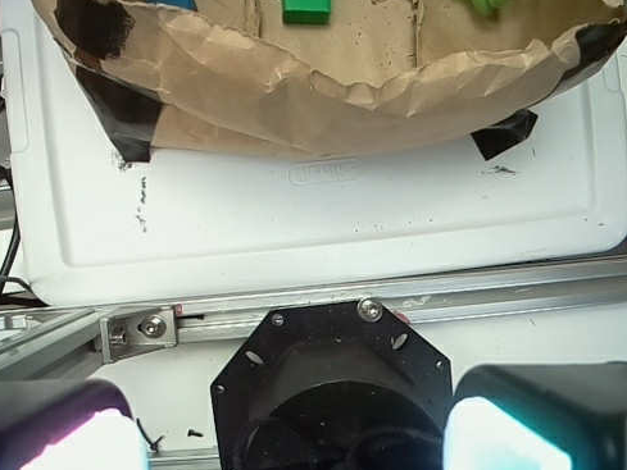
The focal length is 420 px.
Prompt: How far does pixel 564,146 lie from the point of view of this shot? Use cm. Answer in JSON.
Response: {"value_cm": 29.3}

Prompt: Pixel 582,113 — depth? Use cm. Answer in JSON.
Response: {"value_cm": 29.5}

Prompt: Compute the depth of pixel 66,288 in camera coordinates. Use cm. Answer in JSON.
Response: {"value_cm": 26.4}

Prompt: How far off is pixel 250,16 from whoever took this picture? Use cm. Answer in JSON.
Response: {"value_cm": 28.6}

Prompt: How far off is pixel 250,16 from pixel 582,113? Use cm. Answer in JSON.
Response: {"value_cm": 23.7}

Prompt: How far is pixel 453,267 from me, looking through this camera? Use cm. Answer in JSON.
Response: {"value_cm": 28.2}

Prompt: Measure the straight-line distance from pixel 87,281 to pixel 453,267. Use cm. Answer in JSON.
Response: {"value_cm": 24.1}

